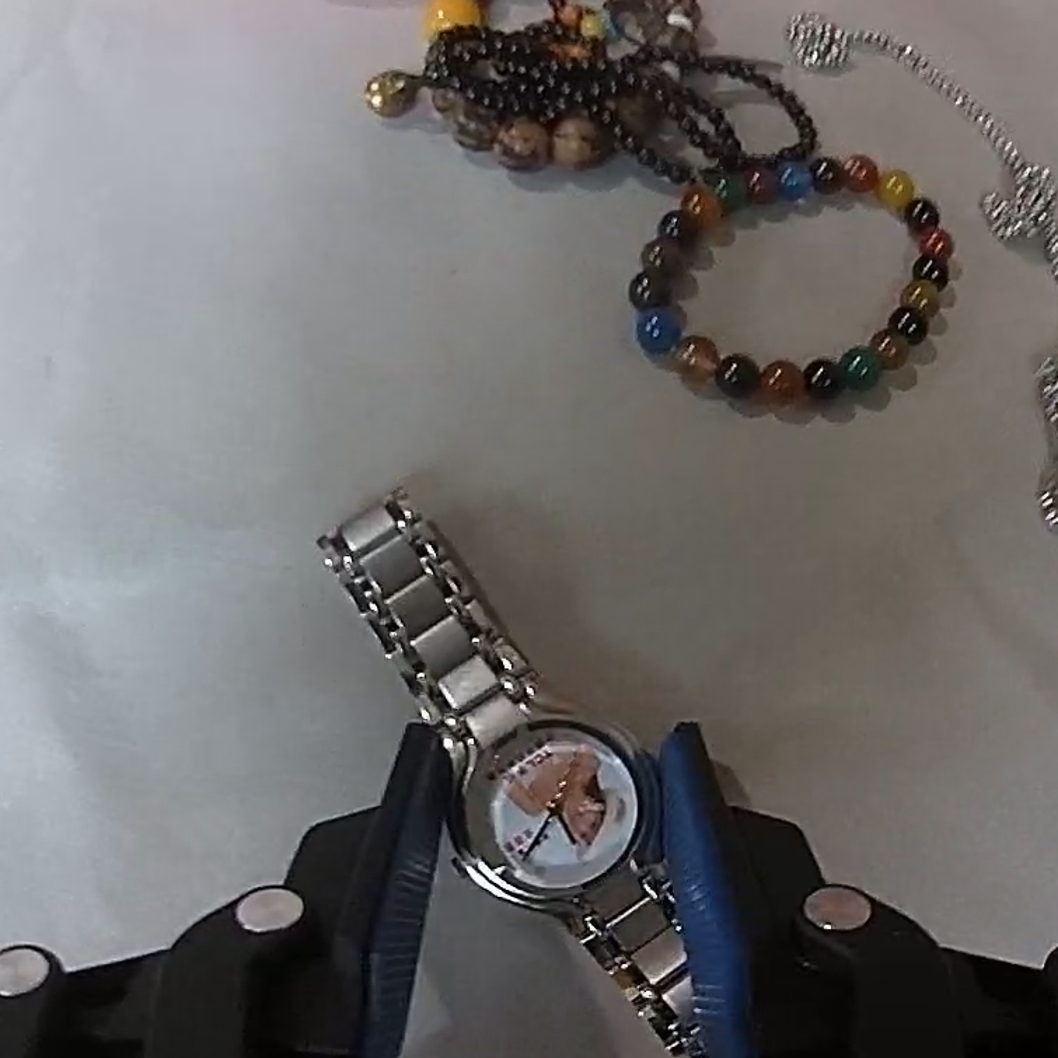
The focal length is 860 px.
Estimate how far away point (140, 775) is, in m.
0.12
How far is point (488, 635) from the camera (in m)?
0.13
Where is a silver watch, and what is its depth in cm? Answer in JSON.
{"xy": [554, 809], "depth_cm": 11.5}
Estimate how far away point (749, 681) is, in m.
0.13
